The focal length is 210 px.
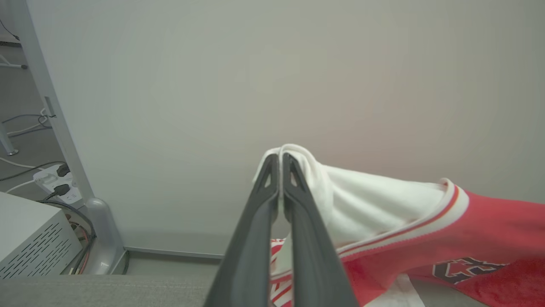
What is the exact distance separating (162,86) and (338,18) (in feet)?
0.789

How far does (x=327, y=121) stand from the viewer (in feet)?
1.017

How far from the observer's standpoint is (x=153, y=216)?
1.359ft

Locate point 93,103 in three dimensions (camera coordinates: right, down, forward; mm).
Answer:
(-260, -61, 295)

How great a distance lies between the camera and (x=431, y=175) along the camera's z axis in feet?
1.198

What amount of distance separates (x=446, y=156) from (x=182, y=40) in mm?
440

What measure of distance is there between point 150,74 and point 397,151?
386mm

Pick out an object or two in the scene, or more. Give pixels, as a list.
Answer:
- shirt [489,225]

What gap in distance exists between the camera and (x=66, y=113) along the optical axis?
0.303 metres

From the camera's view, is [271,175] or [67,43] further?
[67,43]

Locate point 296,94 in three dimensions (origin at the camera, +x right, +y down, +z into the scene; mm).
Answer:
(35, -72, 289)

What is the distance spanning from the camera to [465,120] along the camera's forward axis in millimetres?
312

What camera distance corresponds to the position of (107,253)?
0.457 metres

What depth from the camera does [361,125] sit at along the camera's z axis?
1.031ft

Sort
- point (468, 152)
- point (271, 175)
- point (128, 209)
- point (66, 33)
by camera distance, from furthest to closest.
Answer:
point (128, 209)
point (468, 152)
point (66, 33)
point (271, 175)

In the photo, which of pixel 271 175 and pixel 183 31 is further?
pixel 183 31

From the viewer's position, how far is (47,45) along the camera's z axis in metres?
0.251

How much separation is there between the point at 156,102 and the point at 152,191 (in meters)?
0.179
